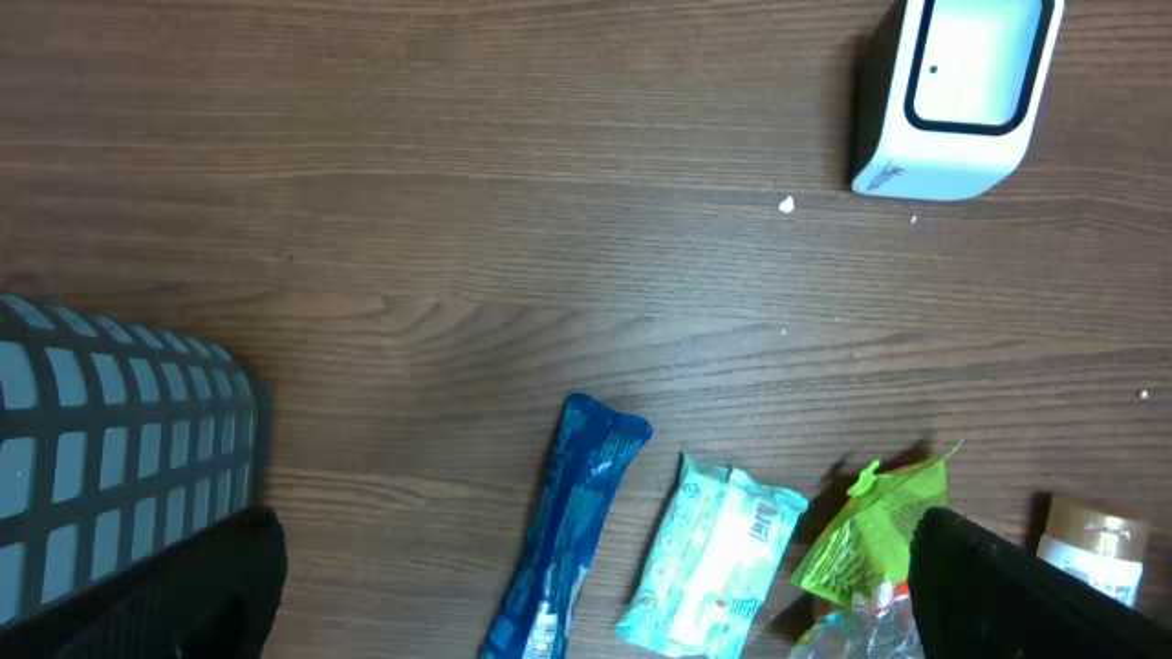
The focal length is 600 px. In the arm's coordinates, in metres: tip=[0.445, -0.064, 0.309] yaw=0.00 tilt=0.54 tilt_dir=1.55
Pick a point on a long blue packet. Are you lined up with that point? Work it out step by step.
Long blue packet: pixel (605, 436)
Going straight down, the gripper lands at: (580, 422)
Offset right in the image ≈ 0.015 m
Offset up in the image ≈ -0.008 m
Image right, in the arm's axes = (cos(yaw), sin(yaw)) = (cos(0.00), sin(0.00)) = (1.000, 0.000)
Image up, in the arm's axes = (-sin(yaw), cos(yaw)) = (0.000, 1.000)
Move = offset right * image right + offset up * image up = 0.015 * (1.000, 0.000) + (-0.008) * (0.000, 1.000) = (0.015, -0.008) m
Goal = tip + move = (0.445, -0.064) + (0.015, -0.008) = (0.460, -0.072) m
Distance to move = sqrt(0.015^2 + (-0.008)^2) = 0.017 m
Lined up (within 0.02 m)? 0.017 < 0.02, so yes
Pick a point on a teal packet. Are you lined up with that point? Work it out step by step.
Teal packet: pixel (729, 520)
Going straight down, the gripper lands at: (580, 422)
Offset right in the image ≈ 0.094 m
Offset up in the image ≈ -0.060 m
Image right, in the arm's axes = (cos(yaw), sin(yaw)) = (cos(0.00), sin(0.00)) = (1.000, 0.000)
Image up, in the arm's axes = (-sin(yaw), cos(yaw)) = (0.000, 1.000)
Move = offset right * image right + offset up * image up = 0.094 * (1.000, 0.000) + (-0.060) * (0.000, 1.000) = (0.094, -0.060) m
Goal = tip + move = (0.445, -0.064) + (0.094, -0.060) = (0.539, -0.124) m
Distance to move = sqrt(0.094^2 + (-0.060)^2) = 0.112 m
Lined up (within 0.02 m)? 0.112 >= 0.02, so no
